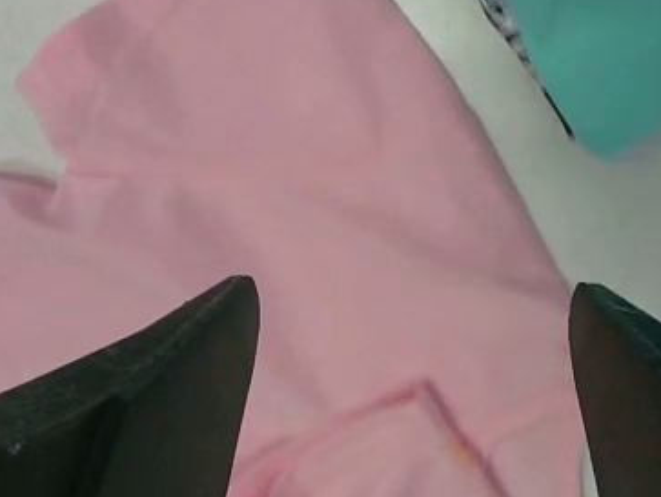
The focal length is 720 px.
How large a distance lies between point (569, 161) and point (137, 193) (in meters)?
0.191

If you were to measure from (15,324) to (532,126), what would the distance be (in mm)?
270

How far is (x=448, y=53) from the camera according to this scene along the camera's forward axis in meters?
0.278

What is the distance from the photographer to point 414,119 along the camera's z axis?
0.954 feet

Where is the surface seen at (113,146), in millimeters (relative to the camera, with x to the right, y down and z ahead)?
(-95, -46, 332)

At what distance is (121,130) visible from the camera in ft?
1.075

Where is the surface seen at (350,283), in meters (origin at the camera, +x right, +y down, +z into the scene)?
(0.010, 0.015, 0.323)

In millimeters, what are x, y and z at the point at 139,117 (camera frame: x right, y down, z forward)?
(-82, -58, 323)

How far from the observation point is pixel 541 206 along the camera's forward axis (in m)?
0.289

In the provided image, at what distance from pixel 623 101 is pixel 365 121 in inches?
4.15

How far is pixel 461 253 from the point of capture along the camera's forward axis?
0.305 m

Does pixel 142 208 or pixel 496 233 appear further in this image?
pixel 142 208

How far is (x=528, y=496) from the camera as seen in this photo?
335 mm

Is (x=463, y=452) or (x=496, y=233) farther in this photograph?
(x=463, y=452)

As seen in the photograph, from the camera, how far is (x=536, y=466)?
32.9 cm

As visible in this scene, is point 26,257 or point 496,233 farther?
point 26,257

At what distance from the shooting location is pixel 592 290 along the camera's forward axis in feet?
0.429

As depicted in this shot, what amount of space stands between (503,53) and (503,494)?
8.06 inches

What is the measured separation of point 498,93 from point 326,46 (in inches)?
2.84

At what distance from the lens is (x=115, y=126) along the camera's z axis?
328mm

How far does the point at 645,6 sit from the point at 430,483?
23.7cm
